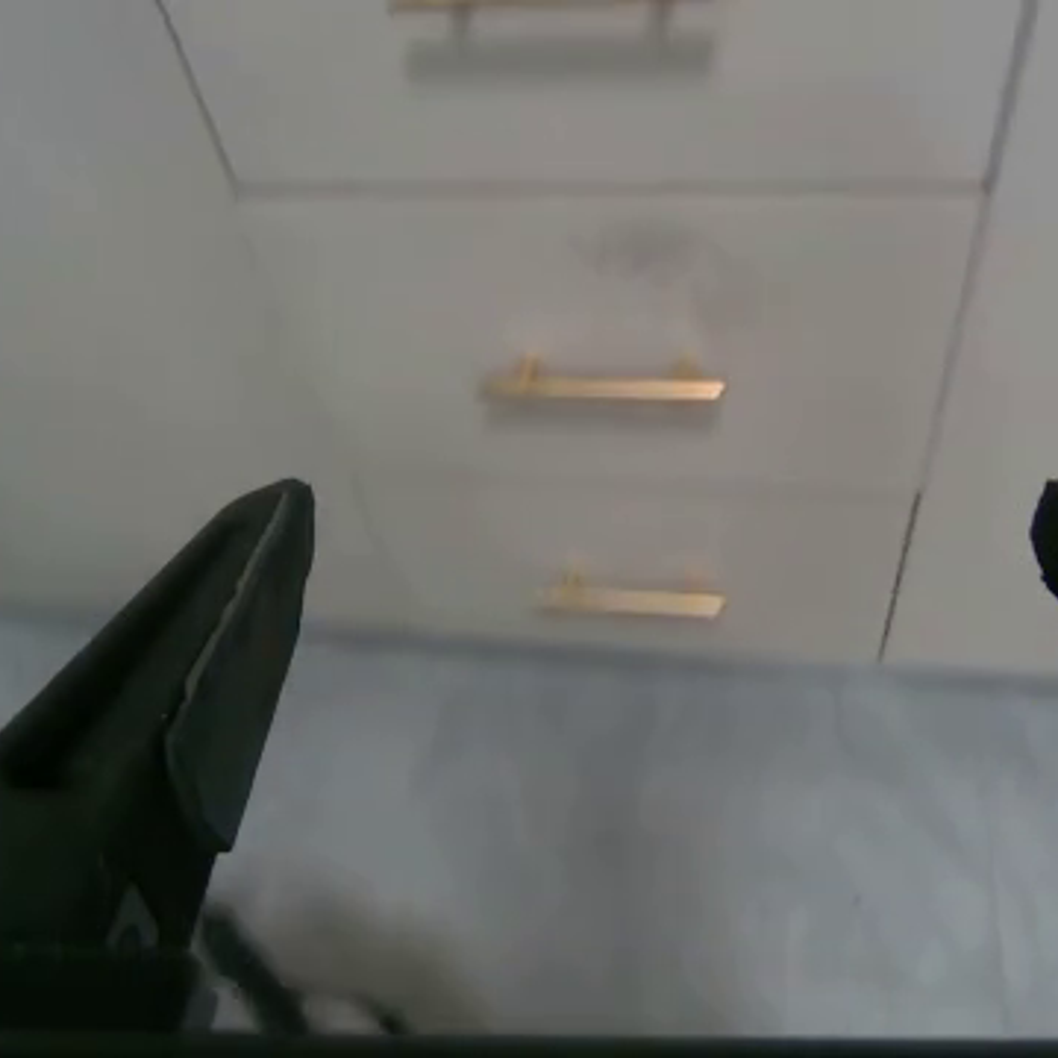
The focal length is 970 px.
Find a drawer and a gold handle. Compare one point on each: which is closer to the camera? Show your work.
Drawer: pixel (753, 89), depth ≈ 42.9 cm
Gold handle: pixel (527, 383), depth ≈ 56.6 cm
Depths: 42.9 < 56.6
Closer to the camera: drawer
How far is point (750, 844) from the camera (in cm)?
78.6
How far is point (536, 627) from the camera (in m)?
0.773
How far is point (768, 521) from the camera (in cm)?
63.6
